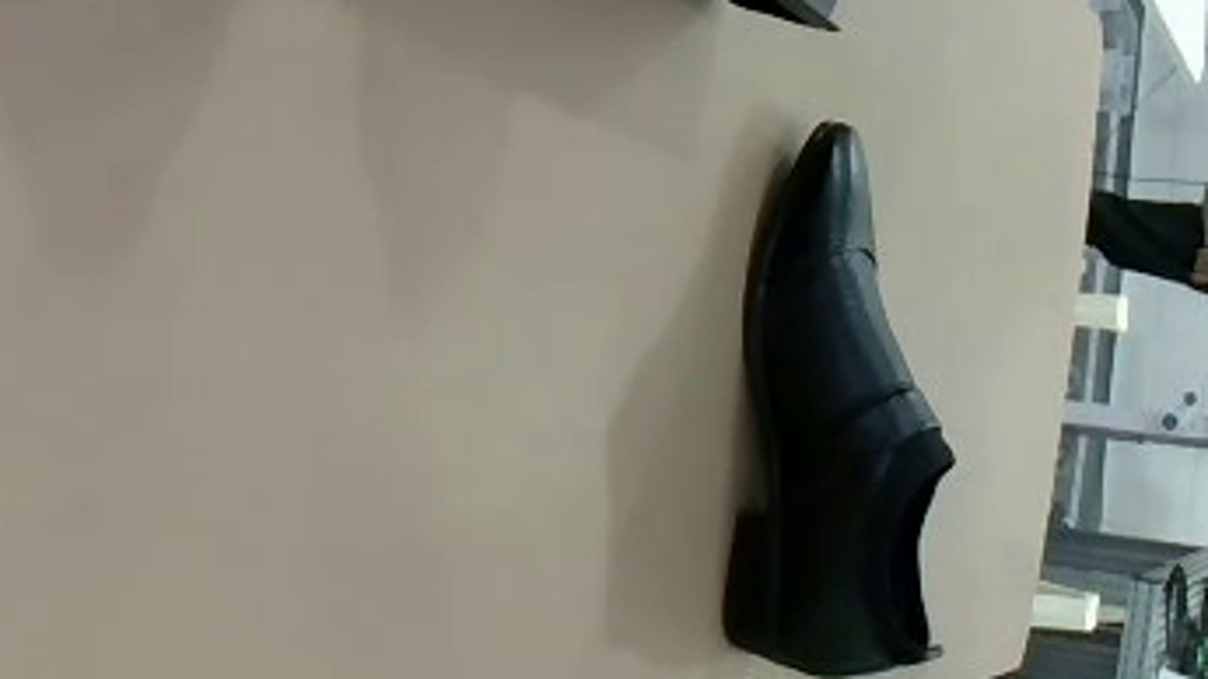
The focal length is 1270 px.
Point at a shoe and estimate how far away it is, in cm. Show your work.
Position in the image: (824, 582)
Opposite edges: (828, 674), (864, 147)
Span in the image = sqrt((864 - 828)**2 + (674 - 147)**2) = 528 px
True span ~ 26.6 cm
Distance = focal length * true span / span in the image = 1270 * 26.6 / 528 = 64.0 cm
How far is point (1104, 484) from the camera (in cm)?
429.6
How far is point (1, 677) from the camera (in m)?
0.301
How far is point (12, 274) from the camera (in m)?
0.294
